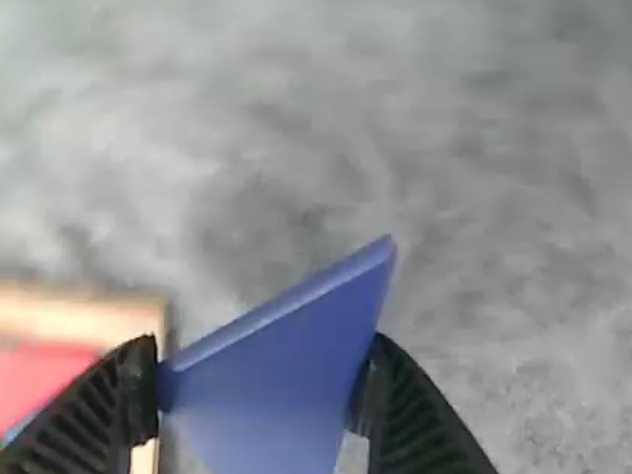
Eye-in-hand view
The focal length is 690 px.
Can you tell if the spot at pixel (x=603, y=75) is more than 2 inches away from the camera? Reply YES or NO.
YES
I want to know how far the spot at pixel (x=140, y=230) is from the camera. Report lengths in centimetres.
approx. 15.2 centimetres
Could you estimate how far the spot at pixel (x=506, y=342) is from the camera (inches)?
approx. 6.4 inches
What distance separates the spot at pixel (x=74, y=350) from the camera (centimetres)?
approx. 16.1 centimetres
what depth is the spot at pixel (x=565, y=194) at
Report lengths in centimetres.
approx. 15.4 centimetres
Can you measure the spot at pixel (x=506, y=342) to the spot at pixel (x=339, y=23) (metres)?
approx. 0.081 metres
